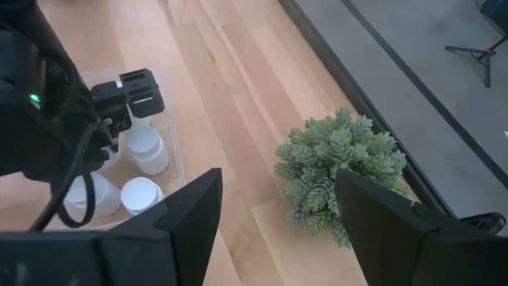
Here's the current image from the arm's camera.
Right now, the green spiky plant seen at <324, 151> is 164 millimeters from the gripper tips.
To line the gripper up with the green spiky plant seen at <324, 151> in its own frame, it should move 61 millimeters to the right and 45 millimeters down.
